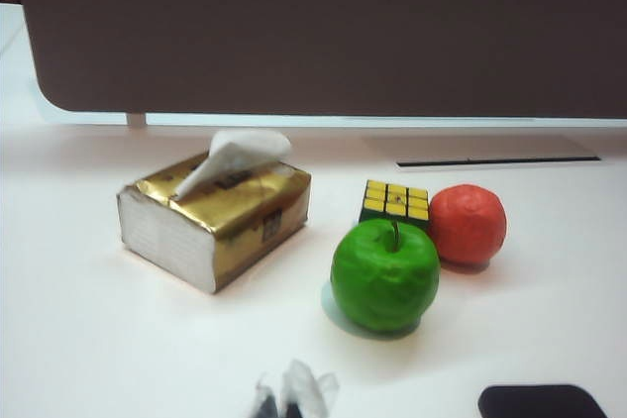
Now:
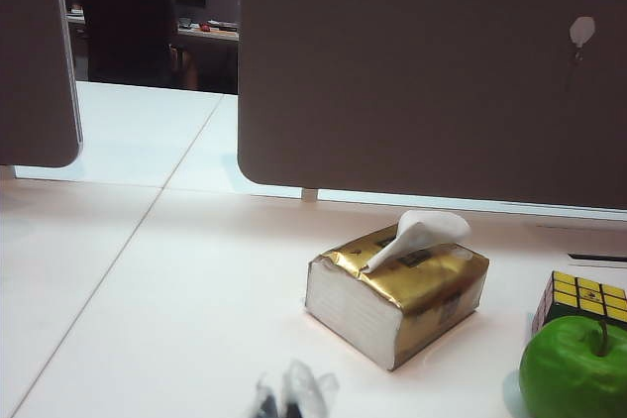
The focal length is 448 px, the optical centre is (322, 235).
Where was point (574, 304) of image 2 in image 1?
[381, 209]
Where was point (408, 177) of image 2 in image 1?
[243, 96]
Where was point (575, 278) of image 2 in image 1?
[386, 185]
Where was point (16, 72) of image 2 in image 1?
out of view
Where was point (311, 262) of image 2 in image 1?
[119, 195]
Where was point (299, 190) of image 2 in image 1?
[123, 116]
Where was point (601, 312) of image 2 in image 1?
[403, 213]
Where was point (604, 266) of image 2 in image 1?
[425, 171]
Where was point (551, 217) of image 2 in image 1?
[386, 129]
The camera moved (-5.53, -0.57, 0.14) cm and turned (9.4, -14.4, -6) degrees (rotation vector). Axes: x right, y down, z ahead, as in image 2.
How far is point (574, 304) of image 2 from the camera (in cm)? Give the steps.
In image 1: (381, 209)
Lens distortion: small
Without the rotation = (381, 209) rotated by (-9.4, 14.4, 6) degrees = (501, 297)
Shift in x = 501 - 574 = -73 px
Pixels from centre = 501 - 322 = 179 px
Depth = (focal length * move right - pixels from centre * move ahead) / shift = (448 * (-5.53) - 179 * 0.14) / (-73) = (-2477.44 - 25.06) / (-73) = -2502.5 / (-73) = 34.3 cm
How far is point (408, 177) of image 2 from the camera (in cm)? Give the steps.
In image 1: (243, 96)
Lens distortion: small
Without the rotation = (243, 96) rotated by (-9.4, 14.4, 6) degrees = (368, 173)
Shift in x = 368 - 408 = -40 px
Pixels from centre = 368 - 322 = 46 px
Depth = (focal length * move right - pixels from centre * move ahead) / shift = (448 * (-5.53) - 46 * 0.14) / (-40) = (-2477.44 - 6.44) / (-40) = -2483.88 / (-40) = 62.1 cm
